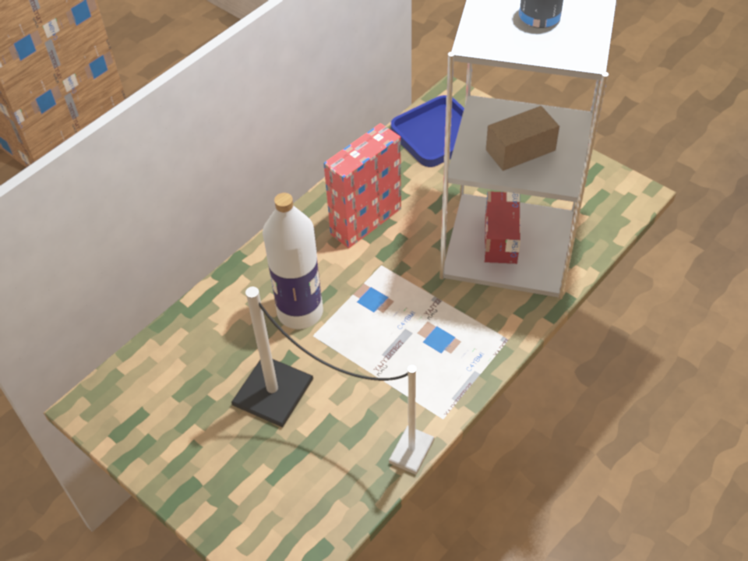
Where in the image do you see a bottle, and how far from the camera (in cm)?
(293, 265), 169.3 cm

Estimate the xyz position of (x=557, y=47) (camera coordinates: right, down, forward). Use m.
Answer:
(0.277, -0.351, 1.480)

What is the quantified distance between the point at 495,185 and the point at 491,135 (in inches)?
3.37

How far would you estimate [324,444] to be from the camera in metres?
1.69

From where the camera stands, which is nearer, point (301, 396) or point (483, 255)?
point (301, 396)

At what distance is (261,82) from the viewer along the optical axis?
194.7 centimetres

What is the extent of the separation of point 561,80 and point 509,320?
1.64m

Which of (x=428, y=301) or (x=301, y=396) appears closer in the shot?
(x=301, y=396)

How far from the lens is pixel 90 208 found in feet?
5.74

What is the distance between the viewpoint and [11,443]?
2474mm

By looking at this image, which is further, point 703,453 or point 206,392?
point 703,453

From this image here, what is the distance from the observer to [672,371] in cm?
254.9

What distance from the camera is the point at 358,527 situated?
1596 mm

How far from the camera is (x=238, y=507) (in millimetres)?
1624

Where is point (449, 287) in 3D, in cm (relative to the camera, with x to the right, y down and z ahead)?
(14.7, 1.4, 189.3)

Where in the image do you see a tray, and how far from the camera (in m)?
(428, 130), 2.159 m

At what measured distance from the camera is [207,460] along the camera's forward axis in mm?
1678

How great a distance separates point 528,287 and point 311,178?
0.65 m

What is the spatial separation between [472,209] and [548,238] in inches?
6.53
